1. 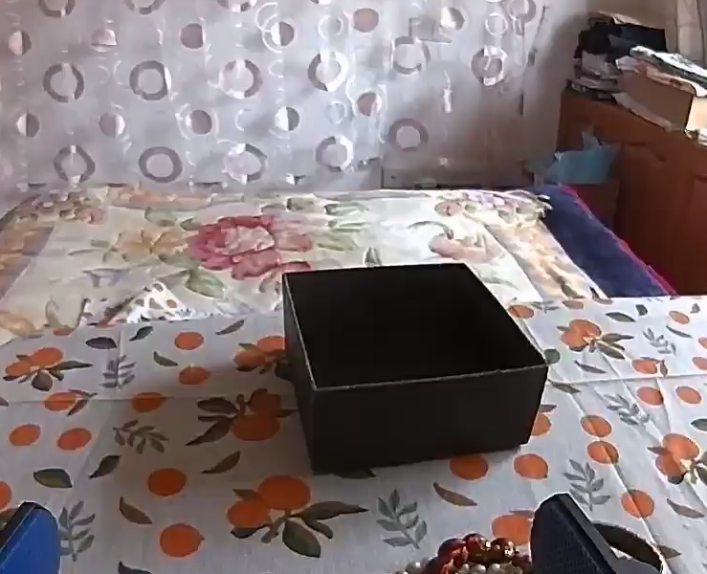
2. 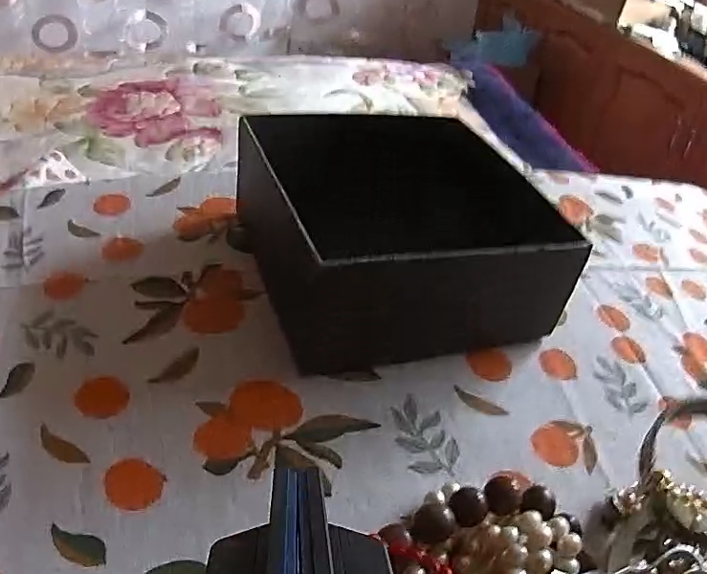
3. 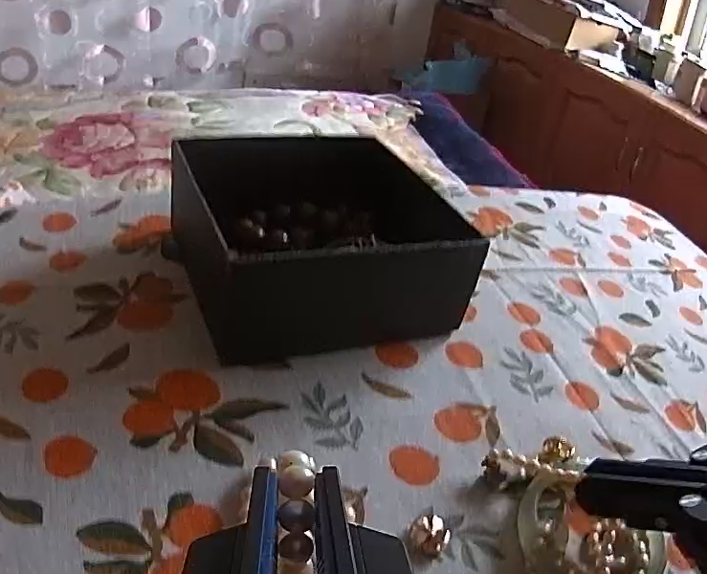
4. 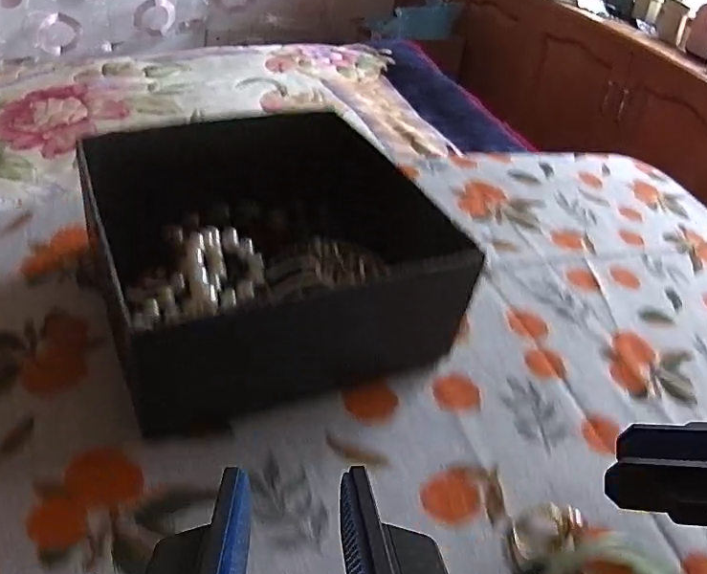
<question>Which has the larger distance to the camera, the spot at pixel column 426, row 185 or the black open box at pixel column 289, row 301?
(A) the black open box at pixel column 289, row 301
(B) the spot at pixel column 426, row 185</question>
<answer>B</answer>
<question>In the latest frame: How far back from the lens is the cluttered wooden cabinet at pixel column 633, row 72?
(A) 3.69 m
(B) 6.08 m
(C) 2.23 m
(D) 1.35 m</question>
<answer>D</answer>
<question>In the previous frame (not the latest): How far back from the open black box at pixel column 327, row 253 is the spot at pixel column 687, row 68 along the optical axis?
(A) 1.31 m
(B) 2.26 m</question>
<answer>A</answer>
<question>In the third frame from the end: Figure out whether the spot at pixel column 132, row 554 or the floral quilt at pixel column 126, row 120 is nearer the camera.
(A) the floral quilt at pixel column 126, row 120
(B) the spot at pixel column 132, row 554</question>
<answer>B</answer>
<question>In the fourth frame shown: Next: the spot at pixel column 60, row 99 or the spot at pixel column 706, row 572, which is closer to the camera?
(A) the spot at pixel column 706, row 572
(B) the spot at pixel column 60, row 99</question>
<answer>A</answer>
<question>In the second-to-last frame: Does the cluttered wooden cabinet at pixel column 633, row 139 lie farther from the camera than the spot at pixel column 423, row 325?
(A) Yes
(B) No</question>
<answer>A</answer>
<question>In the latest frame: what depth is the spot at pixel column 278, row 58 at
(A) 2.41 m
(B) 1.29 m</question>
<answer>B</answer>
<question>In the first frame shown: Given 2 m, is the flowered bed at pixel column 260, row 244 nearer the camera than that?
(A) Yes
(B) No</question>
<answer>A</answer>
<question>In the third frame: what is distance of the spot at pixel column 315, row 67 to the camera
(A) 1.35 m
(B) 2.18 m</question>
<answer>B</answer>
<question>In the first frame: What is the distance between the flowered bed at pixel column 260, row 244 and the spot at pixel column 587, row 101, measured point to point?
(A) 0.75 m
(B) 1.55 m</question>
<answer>B</answer>
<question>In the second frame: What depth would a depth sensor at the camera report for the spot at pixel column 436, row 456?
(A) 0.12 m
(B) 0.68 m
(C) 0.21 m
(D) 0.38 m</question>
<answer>C</answer>
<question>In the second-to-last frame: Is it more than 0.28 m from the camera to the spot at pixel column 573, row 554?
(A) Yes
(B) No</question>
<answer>B</answer>
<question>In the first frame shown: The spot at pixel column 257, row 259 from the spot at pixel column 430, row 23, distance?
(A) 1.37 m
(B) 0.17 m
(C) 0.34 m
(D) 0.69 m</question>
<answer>A</answer>
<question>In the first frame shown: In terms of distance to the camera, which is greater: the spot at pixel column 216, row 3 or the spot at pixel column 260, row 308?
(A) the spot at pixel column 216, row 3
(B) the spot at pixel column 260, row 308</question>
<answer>A</answer>
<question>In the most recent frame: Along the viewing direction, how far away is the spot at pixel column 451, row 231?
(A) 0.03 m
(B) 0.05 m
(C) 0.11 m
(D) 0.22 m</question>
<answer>D</answer>
